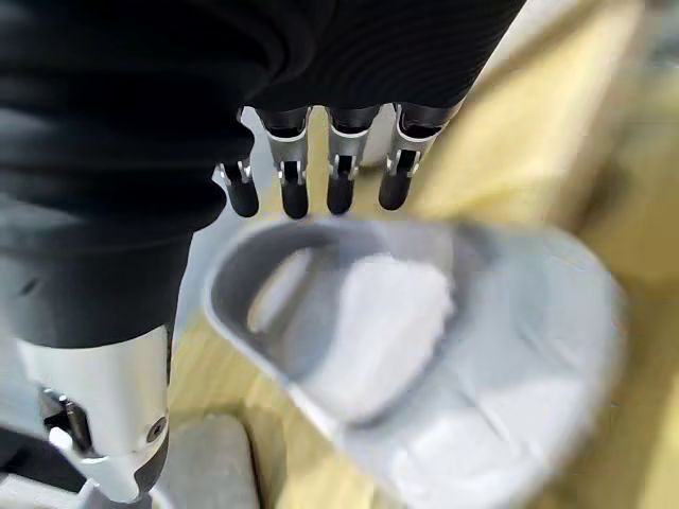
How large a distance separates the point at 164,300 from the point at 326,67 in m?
0.057

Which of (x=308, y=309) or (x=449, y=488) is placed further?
(x=308, y=309)

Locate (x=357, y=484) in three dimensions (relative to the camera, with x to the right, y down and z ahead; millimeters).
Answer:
(16, 103, 162)

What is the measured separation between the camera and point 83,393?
0.066m

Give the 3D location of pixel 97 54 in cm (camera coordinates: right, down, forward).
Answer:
(-2.7, -2.6, 4.0)

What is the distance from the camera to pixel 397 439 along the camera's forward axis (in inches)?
5.16

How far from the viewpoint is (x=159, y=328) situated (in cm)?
6.9

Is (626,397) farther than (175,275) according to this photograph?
Yes

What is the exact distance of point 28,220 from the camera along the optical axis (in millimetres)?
47

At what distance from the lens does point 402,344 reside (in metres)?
0.151

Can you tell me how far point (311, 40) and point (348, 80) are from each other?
0.053 feet

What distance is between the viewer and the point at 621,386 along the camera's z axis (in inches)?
6.22

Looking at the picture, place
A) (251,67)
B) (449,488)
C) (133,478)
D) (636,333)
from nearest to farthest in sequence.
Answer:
(251,67) → (133,478) → (449,488) → (636,333)

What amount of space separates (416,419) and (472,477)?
1.01 inches

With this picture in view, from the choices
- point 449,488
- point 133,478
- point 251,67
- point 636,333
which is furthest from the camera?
point 636,333

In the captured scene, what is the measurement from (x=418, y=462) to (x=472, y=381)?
37 millimetres

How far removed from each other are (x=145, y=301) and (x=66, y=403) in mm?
28

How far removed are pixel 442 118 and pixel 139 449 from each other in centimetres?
11.7

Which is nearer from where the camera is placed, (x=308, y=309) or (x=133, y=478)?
(x=133, y=478)

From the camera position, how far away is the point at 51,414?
0.068 metres

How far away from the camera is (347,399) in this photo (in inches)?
5.87

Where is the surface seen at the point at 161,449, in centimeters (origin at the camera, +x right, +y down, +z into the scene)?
(-4.1, 4.6, 8.6)

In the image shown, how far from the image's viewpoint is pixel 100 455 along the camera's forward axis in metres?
0.076
